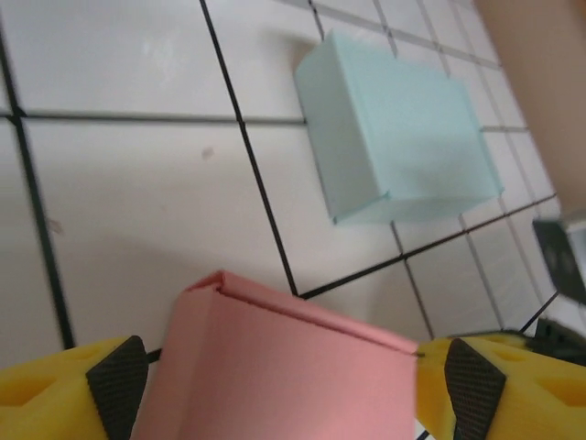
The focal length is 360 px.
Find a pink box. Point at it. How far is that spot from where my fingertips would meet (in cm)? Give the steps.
Where the fingertips would meet: at (296, 354), depth ≈ 9.4 cm
Pink box: at (259, 364), depth ≈ 11.2 cm
Forward = object depth - fingertip depth = 11.2 - 9.4 = 1.8 cm
Right of the fingertips ≈ -1.1 cm
Down from the fingertips ≈ 1.0 cm
Distance = sqrt(forward^2 + right^2 + down^2) = sqrt(1.8^2 + (-1.1)^2 + 1.0^2) = 2.3 cm
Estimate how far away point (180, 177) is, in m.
0.166
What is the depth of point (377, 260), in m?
0.232
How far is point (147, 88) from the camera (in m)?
0.170
